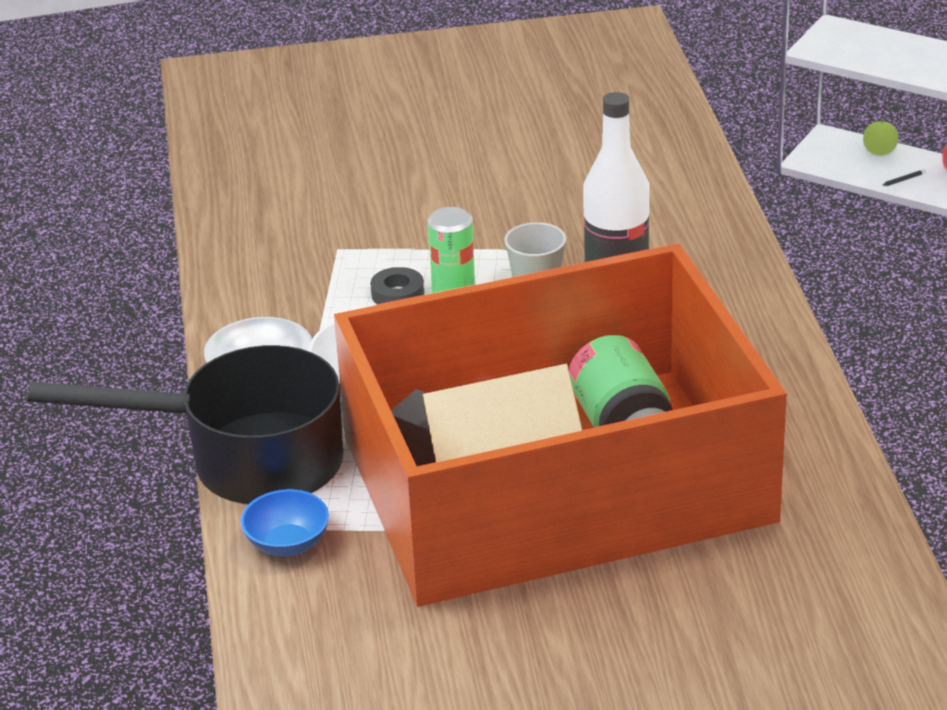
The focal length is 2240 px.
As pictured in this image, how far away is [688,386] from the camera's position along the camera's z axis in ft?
8.33

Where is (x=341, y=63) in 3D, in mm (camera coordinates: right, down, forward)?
(-191, -423, 3243)

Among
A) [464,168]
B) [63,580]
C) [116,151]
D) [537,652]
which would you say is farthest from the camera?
[116,151]

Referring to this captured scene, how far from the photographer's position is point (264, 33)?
502.8 centimetres

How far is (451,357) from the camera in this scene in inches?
97.78

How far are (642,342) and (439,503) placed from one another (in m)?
0.44

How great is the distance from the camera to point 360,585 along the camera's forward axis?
231.4 cm

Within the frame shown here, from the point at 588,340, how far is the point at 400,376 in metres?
0.22

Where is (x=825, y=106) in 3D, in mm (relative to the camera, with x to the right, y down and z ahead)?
(733, -517, 4658)

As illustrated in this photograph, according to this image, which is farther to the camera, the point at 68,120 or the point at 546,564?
the point at 68,120

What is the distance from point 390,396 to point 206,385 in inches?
8.09

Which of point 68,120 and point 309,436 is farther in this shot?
point 68,120

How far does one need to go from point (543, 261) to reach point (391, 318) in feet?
1.02

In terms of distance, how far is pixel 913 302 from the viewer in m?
4.06

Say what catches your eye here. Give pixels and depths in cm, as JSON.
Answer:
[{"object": "pot", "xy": [243, 408], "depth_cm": 254.3}, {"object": "can", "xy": [450, 249], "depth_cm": 263.2}]

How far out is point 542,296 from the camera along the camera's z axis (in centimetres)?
247.4

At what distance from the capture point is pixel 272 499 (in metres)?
2.39

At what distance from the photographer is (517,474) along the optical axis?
7.296 feet
